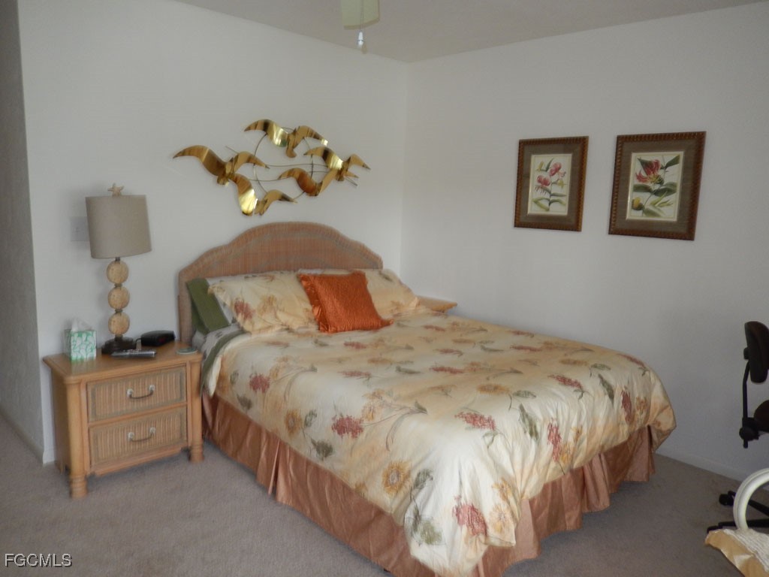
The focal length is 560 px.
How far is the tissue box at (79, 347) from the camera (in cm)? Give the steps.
Opposite edges: (80, 329), (80, 361)
True span ≈ 16.0 cm
Apparent span = 361 − 329 = 32 px
Distance from the camera = focal length × true span ÷ apparent span = 560 × 16.0 ÷ 32 = 280.0 cm
